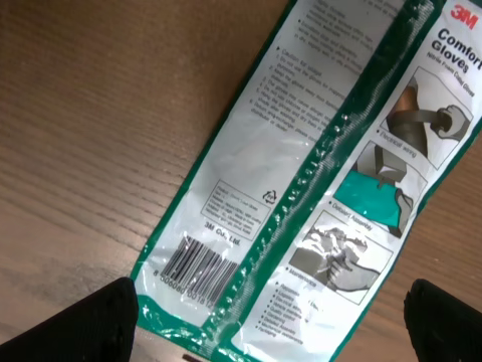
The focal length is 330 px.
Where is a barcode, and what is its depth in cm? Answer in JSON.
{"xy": [197, 273], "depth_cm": 19.1}
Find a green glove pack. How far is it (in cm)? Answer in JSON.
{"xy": [382, 75], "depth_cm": 17.8}
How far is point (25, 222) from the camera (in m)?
0.190
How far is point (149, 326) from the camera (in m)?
0.197
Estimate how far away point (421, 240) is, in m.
0.218
